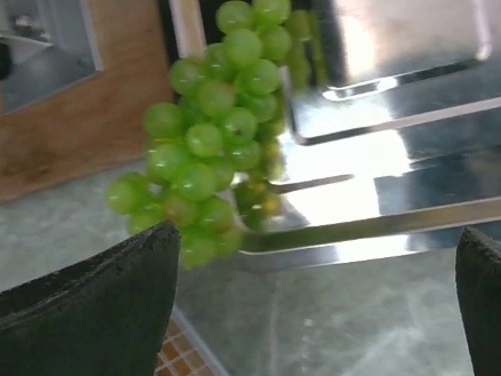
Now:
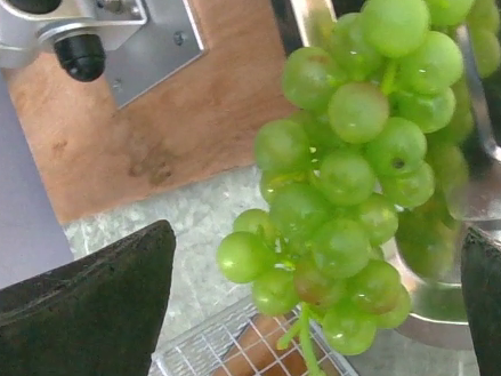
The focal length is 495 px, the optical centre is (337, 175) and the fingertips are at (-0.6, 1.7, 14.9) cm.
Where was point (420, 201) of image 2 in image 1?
[250, 165]
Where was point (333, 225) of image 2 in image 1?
[193, 166]
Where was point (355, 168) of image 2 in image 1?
[211, 132]
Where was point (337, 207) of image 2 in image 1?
[196, 157]
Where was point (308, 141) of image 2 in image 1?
[181, 118]
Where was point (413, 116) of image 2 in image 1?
[249, 107]
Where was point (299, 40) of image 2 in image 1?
[179, 62]
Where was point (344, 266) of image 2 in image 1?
[197, 192]
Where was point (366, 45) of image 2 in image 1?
[224, 59]
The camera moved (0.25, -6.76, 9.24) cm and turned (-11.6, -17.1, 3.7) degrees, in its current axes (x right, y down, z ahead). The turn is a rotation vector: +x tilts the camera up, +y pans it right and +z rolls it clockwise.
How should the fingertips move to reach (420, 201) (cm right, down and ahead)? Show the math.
In image 1: (250, 165)
Lens distortion: small
Corrected for the turn = (250, 165) rotated by (11.6, 17.1, -3.7) degrees = (395, 64)
Shift in y = 64 - 201 = -137 px
Pixels from centre = 64 - 175 = -111 px
Depth = (focal length · move down - pixels from centre · move ahead) / shift = (495 · (-6.76) - (-111) · 9.24) / (-137) = (-3346.2 - (-1025.64)) / (-137) = -2320.56 / (-137) = 16.9 cm
Right of the camera = (x - centre x) · depth / focal length = (420 - 337) · 16.9 / 495 = 2.8 cm
Down from the camera = (y - centre y) · depth / focal length = (201 - 175) · 16.9 / 495 = 0.9 cm
From the fingertips = (right, down, depth) - fingertips = (2.8, 0.9, 16.9) - (-0.6, 1.7, 14.9) = (3.4, -0.8, 2.0) cm
Between the fingers? no
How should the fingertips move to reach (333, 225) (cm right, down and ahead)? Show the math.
In image 1: (193, 166)
Lens distortion: small
Corrected for the turn = (193, 166) rotated by (11.6, 17.1, -3.7) degrees = (340, 70)
Shift in y = 70 - 225 = -155 px
Pixels from centre = 70 - 175 = -105 px
Depth = (focal length · move down - pixels from centre · move ahead) / shift = (495 · (-6.76) - (-105) · 9.24) / (-155) = (-3346.2 - (-970.2)) / (-155) = -2376 / (-155) = 15.3 cm
Right of the camera = (x - centre x) · depth / focal length = (333 - 337) · 15.3 / 495 = -0.1 cm
Down from the camera = (y - centre y) · depth / focal length = (225 - 175) · 15.3 / 495 = 1.5 cm
From the fingertips = (right, down, depth) - fingertips = (-0.1, 1.5, 15.3) - (-0.6, 1.7, 14.9) = (0.5, -0.2, 0.4) cm
Between the fingers? yes
